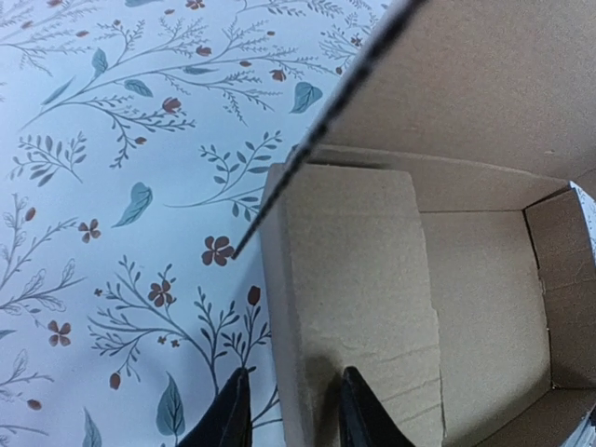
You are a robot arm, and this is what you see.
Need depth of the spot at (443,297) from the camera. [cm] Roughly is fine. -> 18 centimetres.
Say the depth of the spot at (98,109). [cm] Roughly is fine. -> 16 centimetres.
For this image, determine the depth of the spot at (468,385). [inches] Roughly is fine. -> 7 inches.
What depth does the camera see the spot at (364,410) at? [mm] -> 68 millimetres.
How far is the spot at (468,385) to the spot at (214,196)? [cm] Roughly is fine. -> 20 centimetres.
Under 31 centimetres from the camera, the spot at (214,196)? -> Yes.
